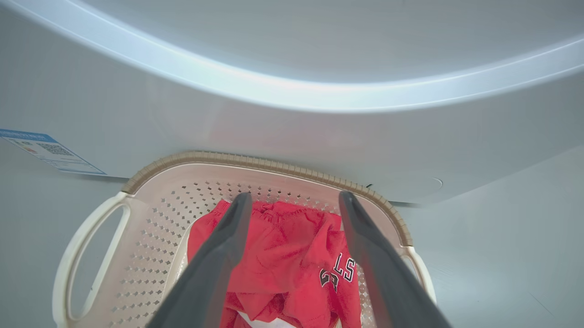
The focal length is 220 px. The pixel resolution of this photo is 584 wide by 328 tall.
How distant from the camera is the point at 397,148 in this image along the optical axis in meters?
0.184

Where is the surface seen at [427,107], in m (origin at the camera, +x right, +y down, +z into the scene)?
(0.083, -0.042, 0.138)

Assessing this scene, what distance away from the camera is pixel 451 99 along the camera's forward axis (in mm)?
134

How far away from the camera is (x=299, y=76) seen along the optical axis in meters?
0.136

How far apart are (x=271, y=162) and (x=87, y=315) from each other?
0.624 feet

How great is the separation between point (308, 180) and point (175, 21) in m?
0.150

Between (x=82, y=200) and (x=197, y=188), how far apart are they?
0.193m

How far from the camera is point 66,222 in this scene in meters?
0.279

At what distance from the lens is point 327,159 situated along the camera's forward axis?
20.5cm

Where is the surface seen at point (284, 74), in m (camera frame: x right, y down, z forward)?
(-0.005, -0.061, 0.135)

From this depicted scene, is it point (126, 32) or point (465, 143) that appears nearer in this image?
point (126, 32)

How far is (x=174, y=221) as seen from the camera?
0.796 feet

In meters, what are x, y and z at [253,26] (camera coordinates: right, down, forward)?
(-0.020, -0.074, 0.109)

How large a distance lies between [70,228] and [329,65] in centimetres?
37.2

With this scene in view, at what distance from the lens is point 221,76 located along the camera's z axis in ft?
0.432

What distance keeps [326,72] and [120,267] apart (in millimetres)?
232

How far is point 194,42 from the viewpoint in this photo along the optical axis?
0.118m

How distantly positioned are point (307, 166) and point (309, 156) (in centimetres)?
1.8

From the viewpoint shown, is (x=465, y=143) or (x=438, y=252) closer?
(x=465, y=143)

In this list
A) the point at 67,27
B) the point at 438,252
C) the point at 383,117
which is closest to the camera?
the point at 67,27

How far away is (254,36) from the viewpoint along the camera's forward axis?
11.4 centimetres

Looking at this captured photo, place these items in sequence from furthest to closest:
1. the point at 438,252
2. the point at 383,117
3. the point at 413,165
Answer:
the point at 438,252
the point at 413,165
the point at 383,117
